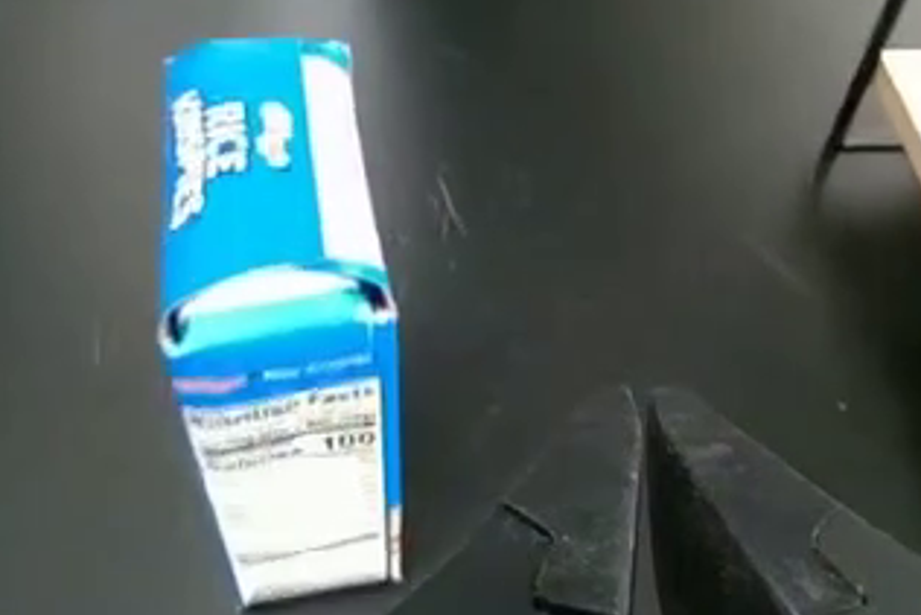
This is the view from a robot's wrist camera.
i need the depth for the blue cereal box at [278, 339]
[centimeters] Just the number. 15.9
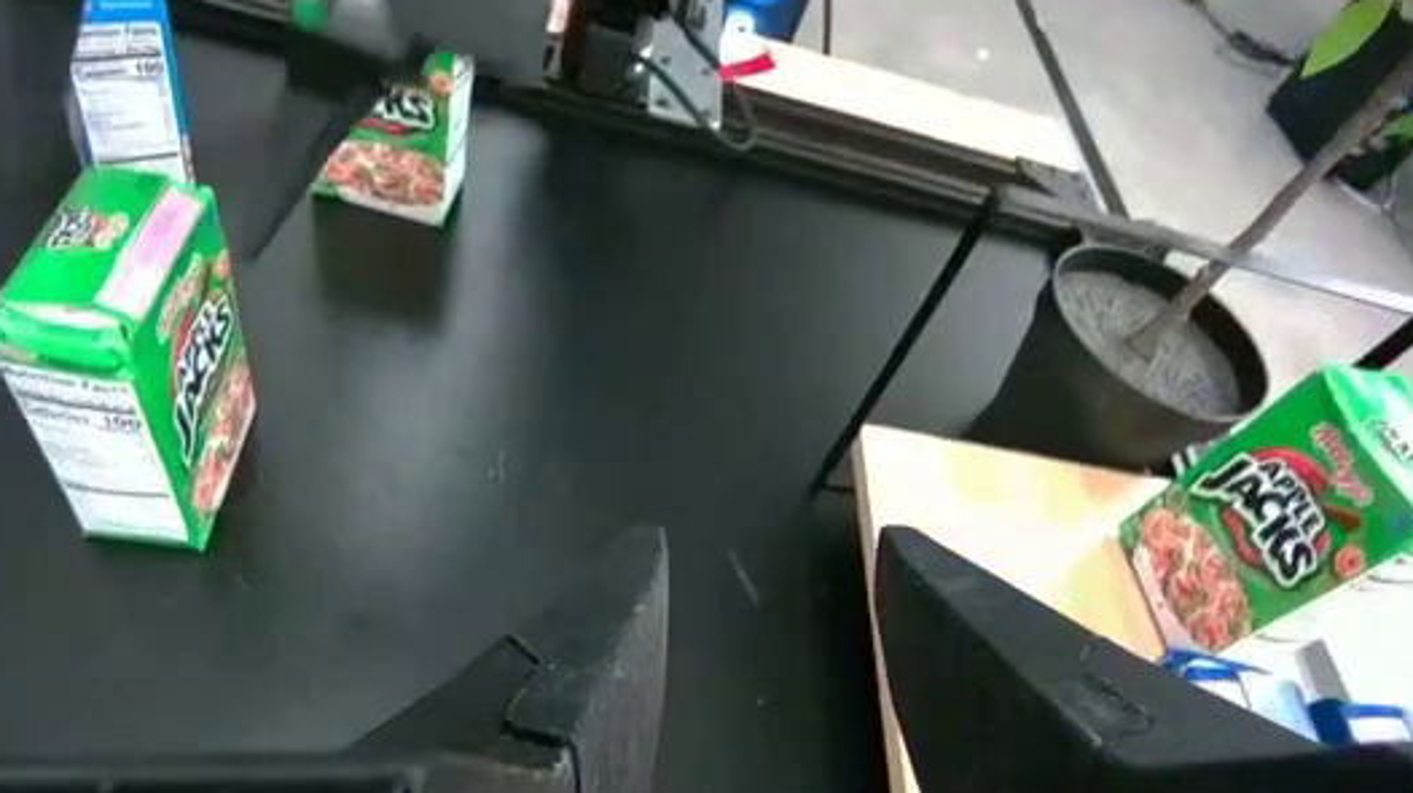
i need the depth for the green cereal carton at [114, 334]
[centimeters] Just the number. 24.8
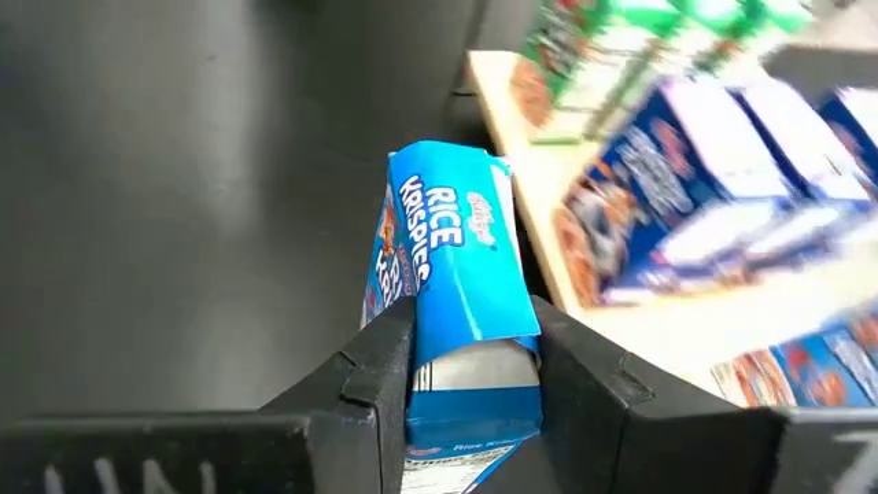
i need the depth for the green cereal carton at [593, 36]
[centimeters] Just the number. 26.5
